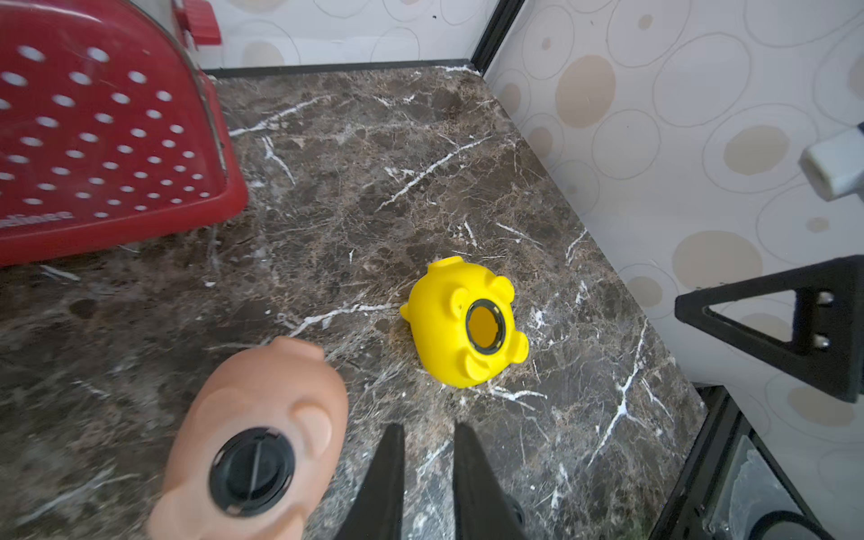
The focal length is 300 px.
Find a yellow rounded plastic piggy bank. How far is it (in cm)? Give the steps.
Location: (457, 312)
Edge pixels: (439, 260), (490, 378)
Size in pixels = √((490 - 439)² + (378 - 260)²) = 129 px
Actual size ≈ 11.0 cm
Depth = focal length · actual size / size in pixels = 300 · 11.0 / 129 = 25.6 cm
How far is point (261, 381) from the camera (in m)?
0.18
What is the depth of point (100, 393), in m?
0.23
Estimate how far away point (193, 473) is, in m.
0.16
